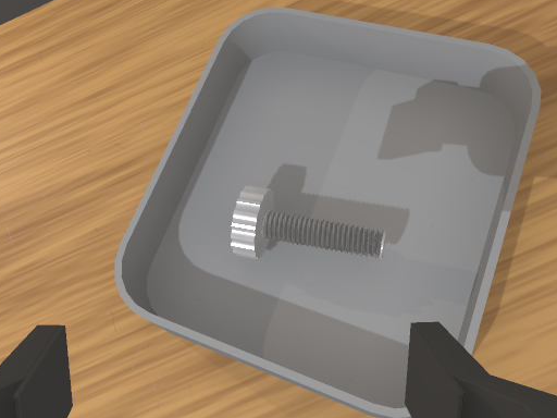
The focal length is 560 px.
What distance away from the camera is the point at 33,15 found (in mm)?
418

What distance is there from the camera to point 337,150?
1.093 feet

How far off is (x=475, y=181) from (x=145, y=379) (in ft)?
0.688

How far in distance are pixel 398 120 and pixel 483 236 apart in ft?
0.271

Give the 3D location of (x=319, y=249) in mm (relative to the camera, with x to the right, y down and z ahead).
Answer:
(22, 23, 312)

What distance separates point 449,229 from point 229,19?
20.5 centimetres

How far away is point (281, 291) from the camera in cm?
30.6

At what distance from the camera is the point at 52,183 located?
0.358 meters

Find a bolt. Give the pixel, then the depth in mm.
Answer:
(289, 229), 293 mm

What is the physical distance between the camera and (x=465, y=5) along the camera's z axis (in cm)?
36.2

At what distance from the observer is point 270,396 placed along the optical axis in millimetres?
289

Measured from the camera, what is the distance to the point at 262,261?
314 mm

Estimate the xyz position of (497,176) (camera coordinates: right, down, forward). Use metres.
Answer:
(0.118, -0.017, 0.313)

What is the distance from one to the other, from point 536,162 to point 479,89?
0.173ft

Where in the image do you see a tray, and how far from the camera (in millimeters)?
(342, 159), 331 millimeters

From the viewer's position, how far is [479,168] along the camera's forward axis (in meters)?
0.317
